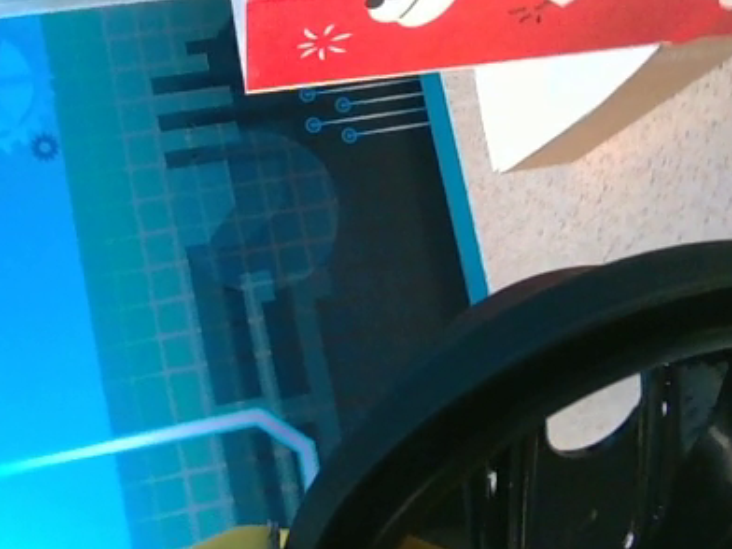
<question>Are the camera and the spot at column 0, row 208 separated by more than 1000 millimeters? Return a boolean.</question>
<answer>False</answer>
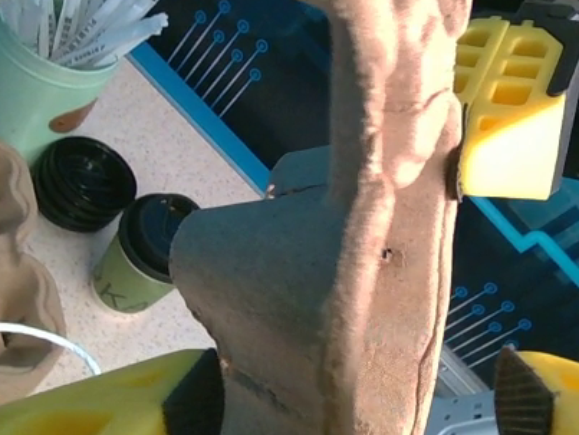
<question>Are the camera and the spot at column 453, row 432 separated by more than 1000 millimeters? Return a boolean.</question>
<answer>False</answer>
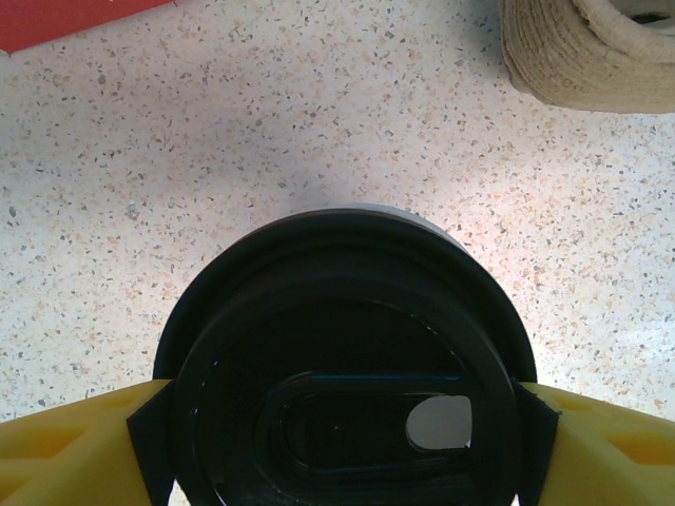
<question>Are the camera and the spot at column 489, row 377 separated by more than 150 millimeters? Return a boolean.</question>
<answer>False</answer>
